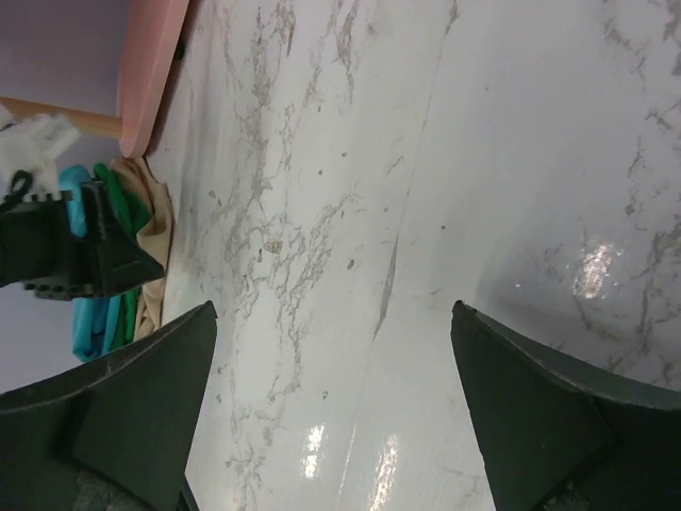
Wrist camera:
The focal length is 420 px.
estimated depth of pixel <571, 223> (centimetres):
13.0
